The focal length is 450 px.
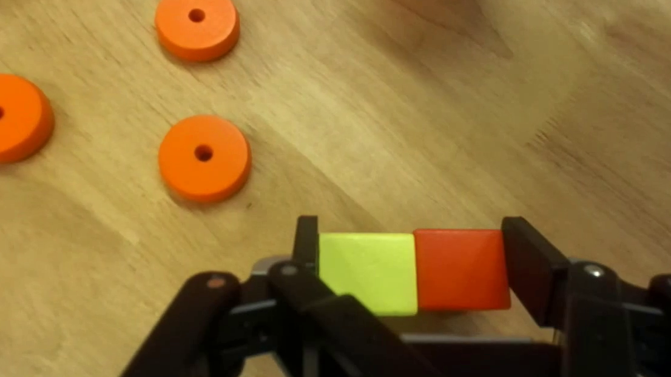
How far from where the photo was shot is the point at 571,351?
83mm

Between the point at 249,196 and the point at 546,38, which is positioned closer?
the point at 249,196

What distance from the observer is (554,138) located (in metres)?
0.217

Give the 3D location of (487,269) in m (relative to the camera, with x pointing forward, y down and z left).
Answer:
(0.162, 0.029, -0.055)

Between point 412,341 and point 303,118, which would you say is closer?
point 412,341

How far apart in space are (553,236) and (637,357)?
91mm

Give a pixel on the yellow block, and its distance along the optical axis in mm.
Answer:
(370, 265), 160 mm

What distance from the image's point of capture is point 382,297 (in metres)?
0.158

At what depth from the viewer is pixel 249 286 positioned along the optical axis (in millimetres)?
120

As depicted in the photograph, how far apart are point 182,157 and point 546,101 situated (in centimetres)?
17.5

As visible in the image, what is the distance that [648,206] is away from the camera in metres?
0.214

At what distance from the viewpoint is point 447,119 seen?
0.212 meters

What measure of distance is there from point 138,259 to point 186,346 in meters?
0.098

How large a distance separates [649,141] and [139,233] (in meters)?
0.243

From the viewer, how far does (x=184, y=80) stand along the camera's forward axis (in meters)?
0.199

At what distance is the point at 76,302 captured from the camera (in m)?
0.168

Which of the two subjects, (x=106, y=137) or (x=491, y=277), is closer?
(x=491, y=277)

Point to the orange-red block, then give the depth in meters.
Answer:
[462,270], 0.162 meters

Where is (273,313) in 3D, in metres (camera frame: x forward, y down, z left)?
(0.114, 0.032, 0.016)
